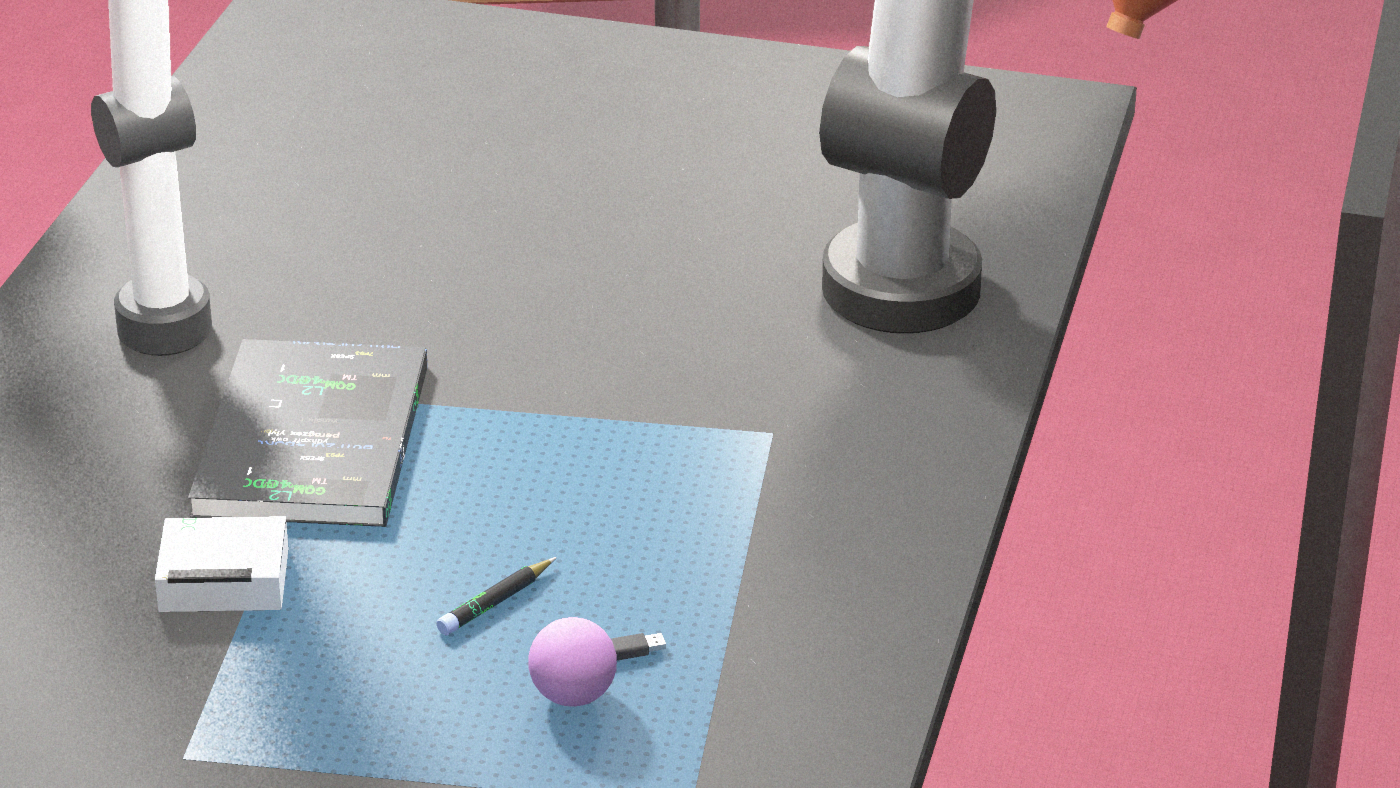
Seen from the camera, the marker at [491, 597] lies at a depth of 2.3 m.
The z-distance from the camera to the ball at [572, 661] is 2.1 m.
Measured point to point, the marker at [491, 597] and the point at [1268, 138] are 2.3 m apart.
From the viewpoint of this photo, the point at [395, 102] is 2.8 m away.
